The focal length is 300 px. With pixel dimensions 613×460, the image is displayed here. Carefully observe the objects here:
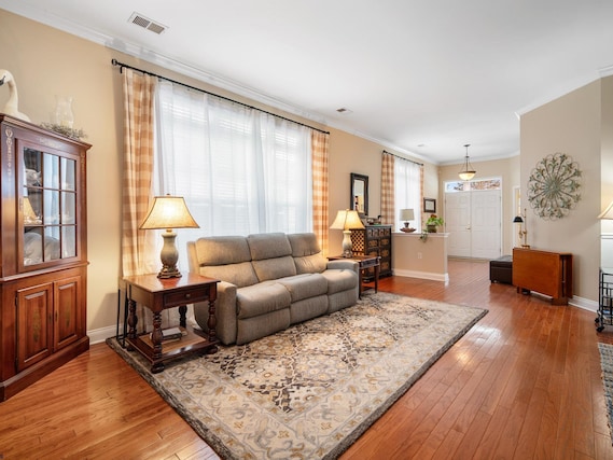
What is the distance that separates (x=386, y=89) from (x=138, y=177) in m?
3.27

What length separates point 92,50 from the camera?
9.55 ft

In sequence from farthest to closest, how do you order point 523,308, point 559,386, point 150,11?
point 523,308 → point 150,11 → point 559,386

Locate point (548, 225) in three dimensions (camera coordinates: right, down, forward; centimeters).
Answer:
(354, -6, 428)

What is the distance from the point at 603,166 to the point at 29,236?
19.4 feet

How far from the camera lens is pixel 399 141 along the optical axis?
677cm

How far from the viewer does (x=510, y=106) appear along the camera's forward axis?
4598mm

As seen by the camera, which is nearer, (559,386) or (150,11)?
(559,386)

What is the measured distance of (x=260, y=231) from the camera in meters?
4.16

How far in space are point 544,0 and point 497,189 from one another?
6.56 m

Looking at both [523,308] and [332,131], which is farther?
[332,131]

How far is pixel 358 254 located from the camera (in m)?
5.27

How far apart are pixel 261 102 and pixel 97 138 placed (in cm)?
209

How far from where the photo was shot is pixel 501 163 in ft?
26.0

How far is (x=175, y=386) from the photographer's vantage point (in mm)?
2131

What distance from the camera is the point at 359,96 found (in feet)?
14.3

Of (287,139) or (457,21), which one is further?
(287,139)

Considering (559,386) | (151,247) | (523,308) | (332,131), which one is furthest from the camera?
(332,131)

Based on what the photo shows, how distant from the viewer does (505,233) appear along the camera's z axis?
783 centimetres

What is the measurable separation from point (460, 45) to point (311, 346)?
330 centimetres

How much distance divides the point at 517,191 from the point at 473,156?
1.42 metres

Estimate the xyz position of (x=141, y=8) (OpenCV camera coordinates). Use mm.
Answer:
(-1358, -1838, 2573)

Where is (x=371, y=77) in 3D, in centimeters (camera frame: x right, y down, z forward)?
(81, -191, 375)
